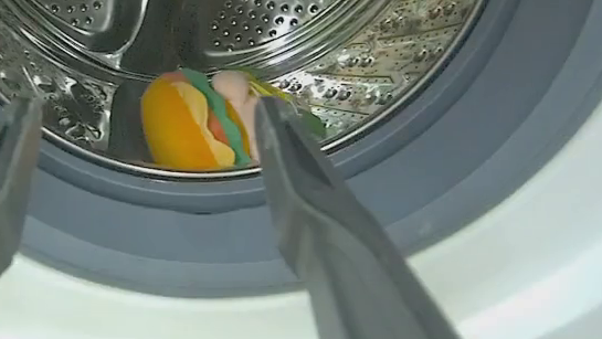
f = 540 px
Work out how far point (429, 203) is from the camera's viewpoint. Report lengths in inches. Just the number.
11.6
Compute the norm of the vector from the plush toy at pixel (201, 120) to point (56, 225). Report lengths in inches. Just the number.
7.5
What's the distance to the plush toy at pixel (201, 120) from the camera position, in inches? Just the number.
17.3
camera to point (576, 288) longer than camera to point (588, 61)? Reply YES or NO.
YES
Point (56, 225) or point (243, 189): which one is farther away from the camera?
point (243, 189)
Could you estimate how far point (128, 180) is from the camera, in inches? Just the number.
13.7
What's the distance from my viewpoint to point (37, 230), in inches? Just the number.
10.3
